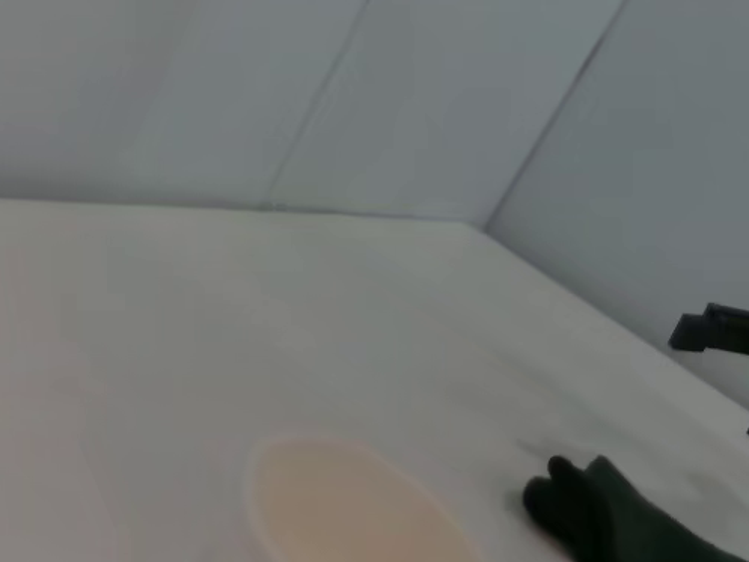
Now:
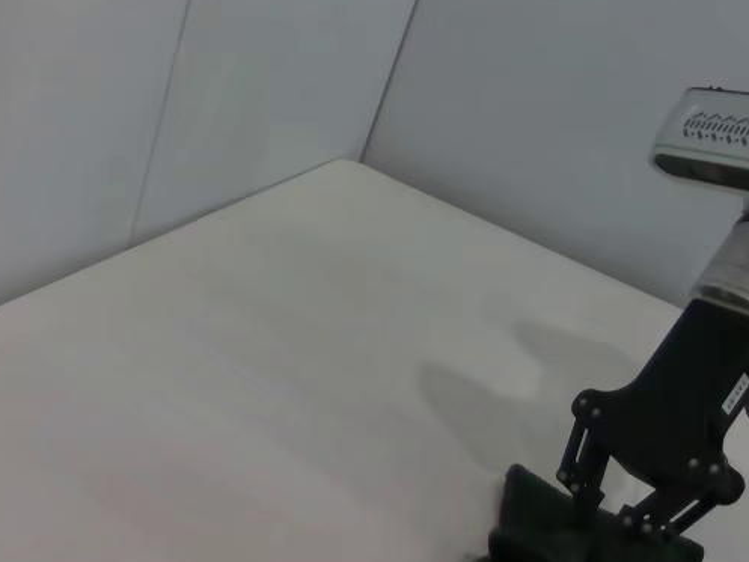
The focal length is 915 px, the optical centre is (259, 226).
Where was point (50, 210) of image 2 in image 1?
[204, 137]
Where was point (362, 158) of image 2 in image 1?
[487, 228]
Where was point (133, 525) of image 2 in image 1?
[224, 381]
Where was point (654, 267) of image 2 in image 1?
out of view
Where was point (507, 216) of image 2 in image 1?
[618, 314]
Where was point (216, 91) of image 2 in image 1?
[371, 91]
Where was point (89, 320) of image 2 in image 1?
[213, 243]
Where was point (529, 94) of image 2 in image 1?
[665, 196]
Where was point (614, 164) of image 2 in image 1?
[739, 280]
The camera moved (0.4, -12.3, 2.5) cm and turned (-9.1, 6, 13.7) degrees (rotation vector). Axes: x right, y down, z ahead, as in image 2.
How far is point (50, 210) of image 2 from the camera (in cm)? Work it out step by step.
Match in image 1: (204, 137)
Lens distortion: small
With the camera's turn undone = (204, 137) rotated by (9.1, -6, -13.7) degrees = (66, 14)
Parallax in y = 14 - 210 = -196 px
Pixels from centre = 14 - 226 = -212 px
Depth = (focal length * move down - pixels from centre * move ahead) / parallax = (915 * (-12.3) - (-212) * 2.5) / (-196) = (-11254.5 - (-530)) / (-196) = -10724.5 / (-196) = 54.7 cm
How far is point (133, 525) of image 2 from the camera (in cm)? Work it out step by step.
Match in image 1: (224, 381)
Lens distortion: small
With the camera's turn undone = (224, 381) rotated by (9.1, -6, -13.7) degrees = (150, 251)
Parallax in y = 251 - 525 = -274 px
Pixels from centre = 251 - 226 = 25 px
Depth = (focal length * move down - pixels from centre * move ahead) / parallax = (915 * (-12.3) - 25 * 2.5) / (-274) = (-11254.5 - 62.5) / (-274) = -11317 / (-274) = 41.3 cm
